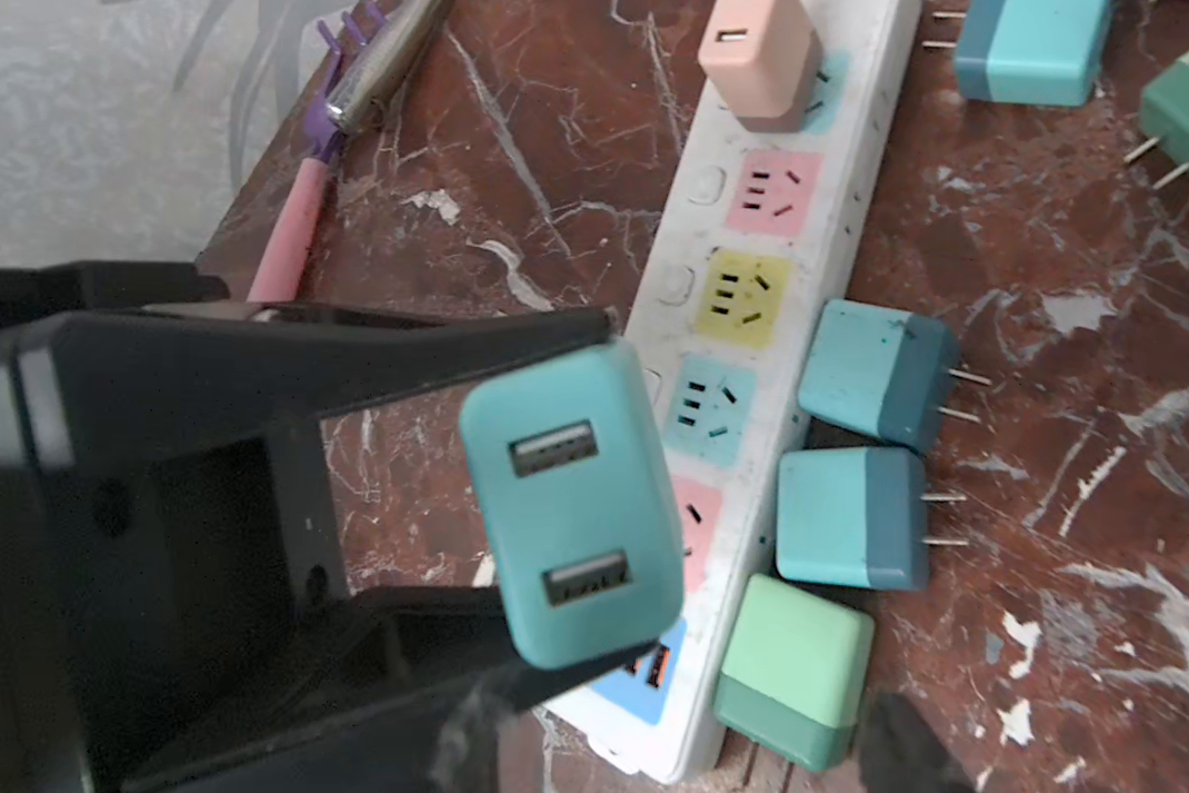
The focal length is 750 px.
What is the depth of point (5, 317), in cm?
11.8
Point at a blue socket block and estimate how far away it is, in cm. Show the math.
Pixel: (559, 437)
Edge pixels: (486, 529), (670, 483)
Apparent size = sqrt((670 - 486)**2 + (529 - 483)**2) = 190 px
Physical size ~ 2.7 cm
Distance = focal length * physical size / apparent size = 750 * 2.7 / 190 = 10.7 cm
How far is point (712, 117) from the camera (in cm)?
32.8
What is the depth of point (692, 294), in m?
0.304
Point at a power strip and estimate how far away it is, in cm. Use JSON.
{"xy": [767, 200], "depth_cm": 30.0}
